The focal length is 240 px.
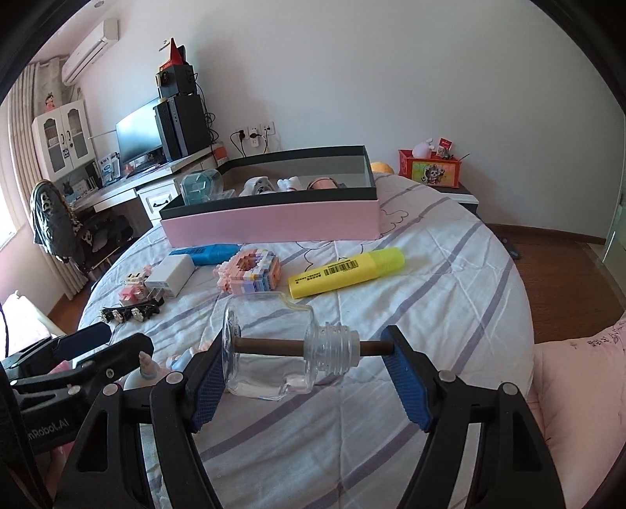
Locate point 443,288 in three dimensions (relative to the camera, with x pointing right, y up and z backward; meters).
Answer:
(0.114, -0.017, -0.180)

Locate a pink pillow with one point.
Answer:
(579, 392)

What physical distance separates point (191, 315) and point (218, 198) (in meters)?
0.174

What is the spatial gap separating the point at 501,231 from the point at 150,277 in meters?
2.034

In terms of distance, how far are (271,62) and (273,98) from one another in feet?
0.803

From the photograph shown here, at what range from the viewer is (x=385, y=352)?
0.310ft

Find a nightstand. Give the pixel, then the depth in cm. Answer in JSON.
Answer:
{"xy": [467, 197], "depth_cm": 102.0}

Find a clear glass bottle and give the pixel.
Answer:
(274, 352)

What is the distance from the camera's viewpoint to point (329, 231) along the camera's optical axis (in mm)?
258

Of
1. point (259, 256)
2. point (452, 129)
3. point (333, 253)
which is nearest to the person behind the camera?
point (259, 256)

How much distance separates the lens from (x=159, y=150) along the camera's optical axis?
1.324m

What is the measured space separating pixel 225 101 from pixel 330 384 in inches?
63.73

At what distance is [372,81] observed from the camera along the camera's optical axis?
3.347 ft

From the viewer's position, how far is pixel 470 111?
0.983 meters

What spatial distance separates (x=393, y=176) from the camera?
40.3 cm

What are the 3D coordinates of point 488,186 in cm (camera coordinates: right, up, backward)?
(124.0, 56.2, -124.7)

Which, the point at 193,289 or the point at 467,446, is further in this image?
the point at 193,289

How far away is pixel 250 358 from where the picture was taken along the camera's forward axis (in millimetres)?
95

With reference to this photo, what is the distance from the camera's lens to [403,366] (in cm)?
8.1
